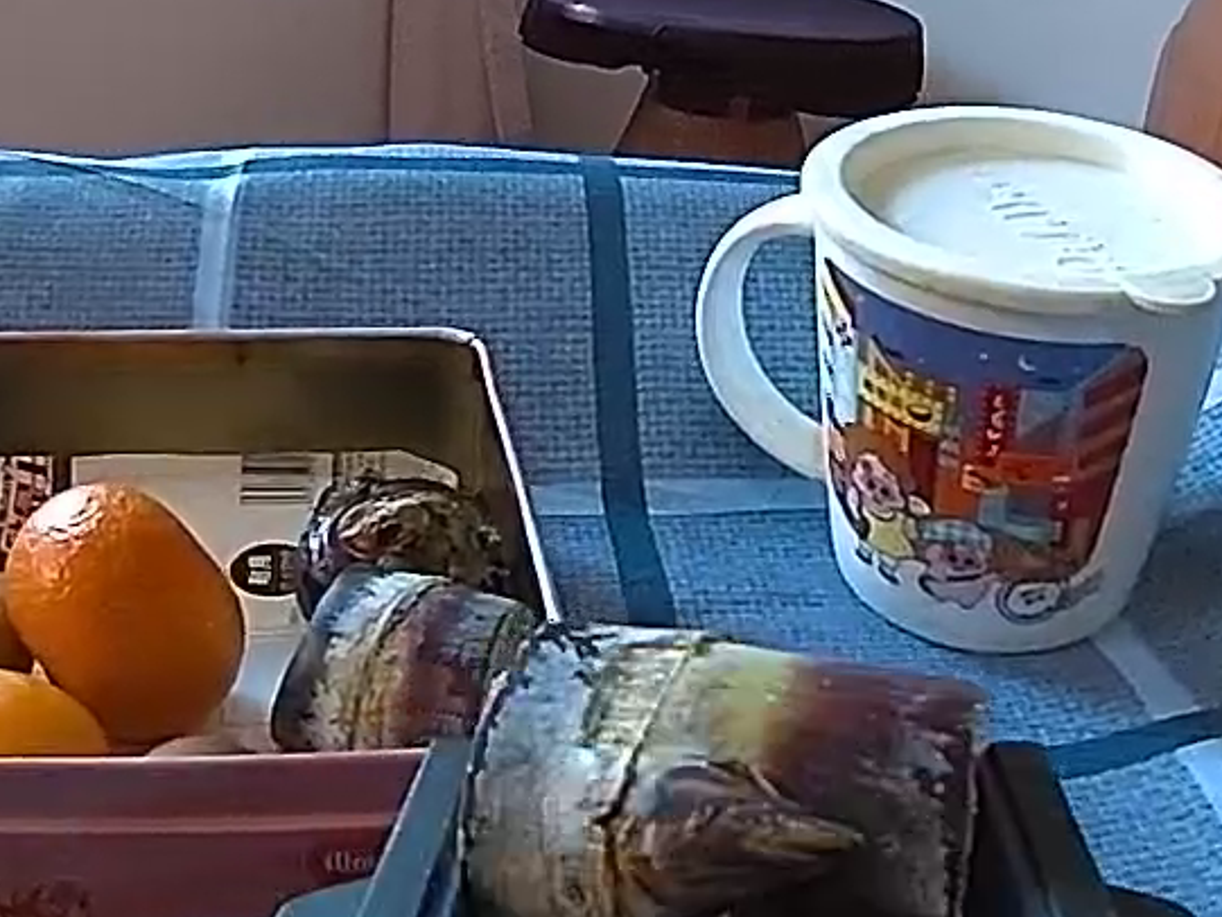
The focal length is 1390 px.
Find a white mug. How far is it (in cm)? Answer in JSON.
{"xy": [1028, 285], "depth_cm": 24.7}
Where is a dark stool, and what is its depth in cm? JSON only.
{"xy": [739, 62], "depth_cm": 191.7}
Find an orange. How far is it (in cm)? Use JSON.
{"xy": [125, 613], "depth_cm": 21.9}
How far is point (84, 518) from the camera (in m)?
0.23
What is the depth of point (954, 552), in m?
0.29
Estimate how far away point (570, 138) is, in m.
2.57
